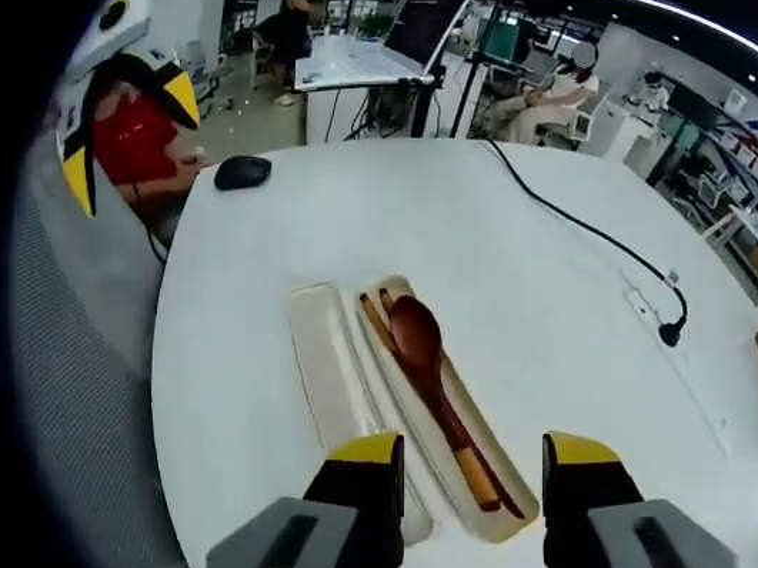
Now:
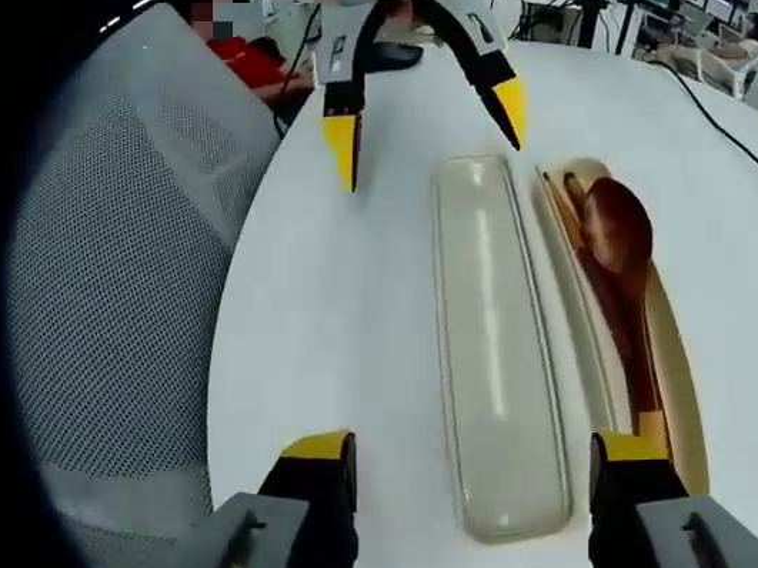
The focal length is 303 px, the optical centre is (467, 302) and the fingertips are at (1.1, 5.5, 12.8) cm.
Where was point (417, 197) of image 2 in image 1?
[274, 324]
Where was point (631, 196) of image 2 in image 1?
[423, 308]
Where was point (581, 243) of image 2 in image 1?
[393, 346]
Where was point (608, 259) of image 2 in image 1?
[412, 356]
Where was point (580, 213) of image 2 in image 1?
[390, 323]
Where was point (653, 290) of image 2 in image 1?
[447, 373]
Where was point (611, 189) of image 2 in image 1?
[409, 304]
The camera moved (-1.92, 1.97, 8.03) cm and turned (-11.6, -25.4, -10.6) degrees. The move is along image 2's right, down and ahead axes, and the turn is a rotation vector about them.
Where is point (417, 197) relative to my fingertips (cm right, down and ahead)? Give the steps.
Same point in image 1: (274, 324)
Lens distortion: too large to triangulate
Estimated depth: about 19.6 cm
Right of the camera: about -3.4 cm
Down from the camera: about -7.1 cm
Offset = (right, down, depth) - fingertips = (-3.4, -7.1, 19.6) - (1.1, 5.5, 12.8) = (-4.5, -12.6, 6.8) cm
Between the fingers? no
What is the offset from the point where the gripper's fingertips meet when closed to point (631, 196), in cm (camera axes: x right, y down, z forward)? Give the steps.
Same point in image 1: (423, 308)
Lens distortion: too large to triangulate
Estimated depth: about 14.6 cm
Right of the camera: about 9.3 cm
Down from the camera: about -6.0 cm
Offset = (right, down, depth) - fingertips = (9.3, -6.0, 14.6) - (1.1, 5.5, 12.8) = (8.2, -11.5, 1.8) cm
Between the fingers? no
